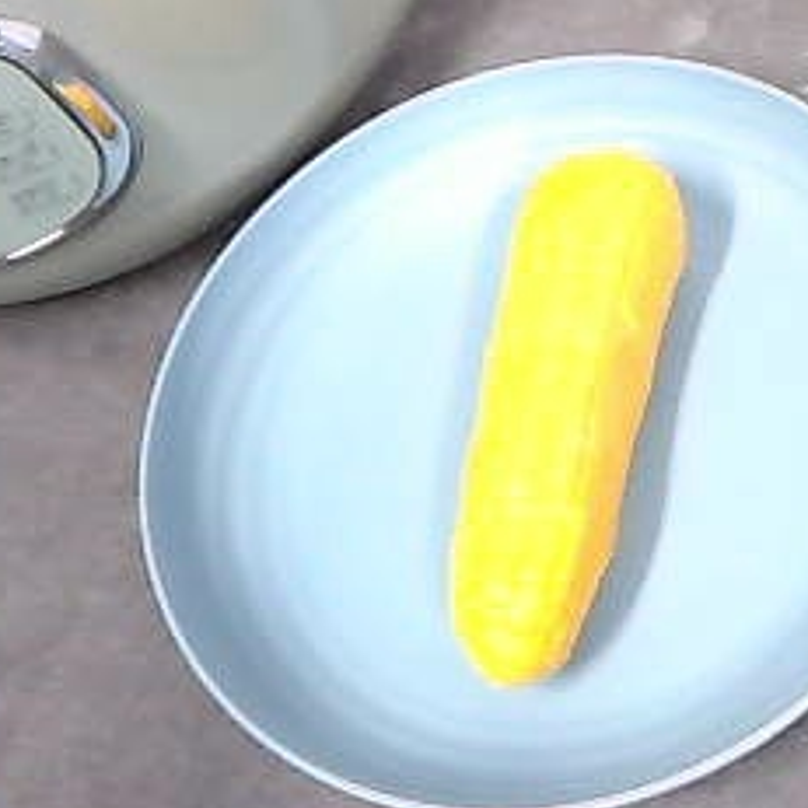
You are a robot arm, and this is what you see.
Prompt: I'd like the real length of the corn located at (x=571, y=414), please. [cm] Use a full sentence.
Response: From one end to the other, the corn located at (x=571, y=414) is roughly 12.9 centimeters.

